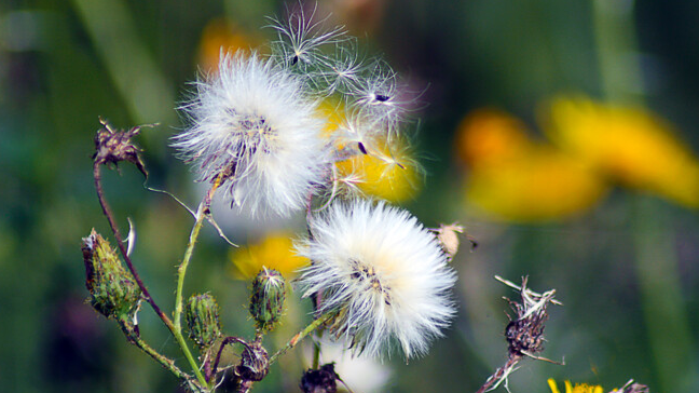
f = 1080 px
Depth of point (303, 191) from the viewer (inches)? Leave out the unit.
8.2
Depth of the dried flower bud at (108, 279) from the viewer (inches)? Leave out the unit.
7.6
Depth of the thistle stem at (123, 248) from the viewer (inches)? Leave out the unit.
7.3
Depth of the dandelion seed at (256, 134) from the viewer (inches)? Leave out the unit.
8.3
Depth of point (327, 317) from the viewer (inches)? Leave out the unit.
7.7
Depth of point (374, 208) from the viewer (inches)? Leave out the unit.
8.2
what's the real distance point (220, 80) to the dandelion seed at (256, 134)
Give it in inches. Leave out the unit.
0.5
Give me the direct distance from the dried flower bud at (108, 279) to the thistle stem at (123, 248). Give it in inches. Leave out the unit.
0.4
